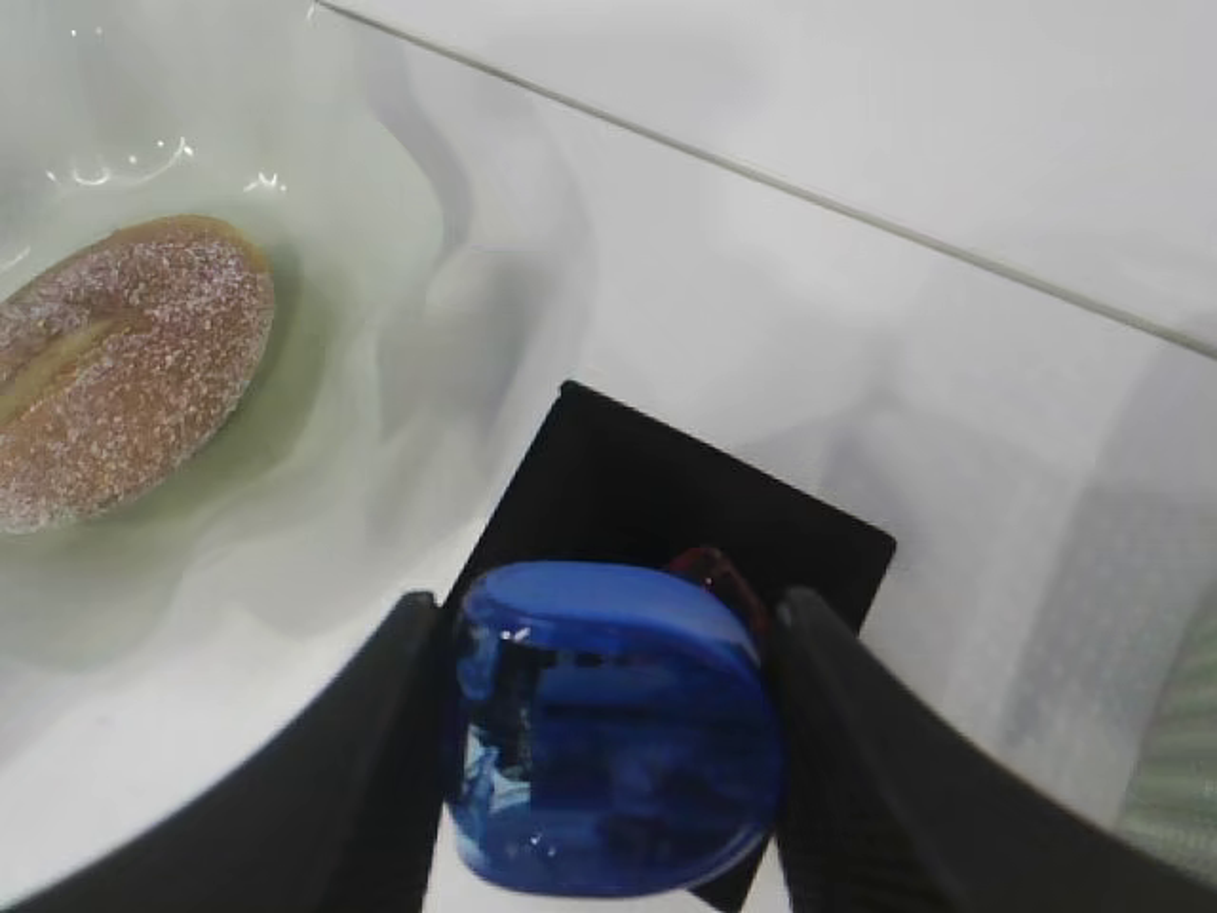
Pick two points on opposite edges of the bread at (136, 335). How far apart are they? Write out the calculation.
Real size ≈ 7.6 cm
Endpoints: (136, 225), (136, 495)
Apparent size = 495 − 225 = 270 px
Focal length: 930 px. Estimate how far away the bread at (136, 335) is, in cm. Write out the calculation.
Distance = focal length × real size ÷ apparent size = 930 × 7.6 ÷ 270 = 26.2 cm
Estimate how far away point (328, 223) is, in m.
0.31
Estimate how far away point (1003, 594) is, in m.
0.27
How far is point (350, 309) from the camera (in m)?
0.31
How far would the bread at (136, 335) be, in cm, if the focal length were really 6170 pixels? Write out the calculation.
Distance = focal length × real size ÷ apparent size = 6170 × 7.6 ÷ 270 = 173.7 cm
